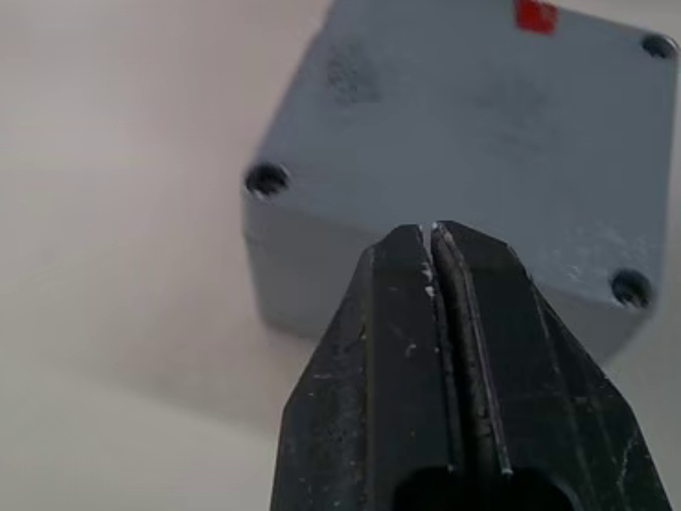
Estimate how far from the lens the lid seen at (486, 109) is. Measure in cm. 13.2 centimeters.
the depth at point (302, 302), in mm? 144 millimeters.
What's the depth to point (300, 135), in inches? 4.9 inches.
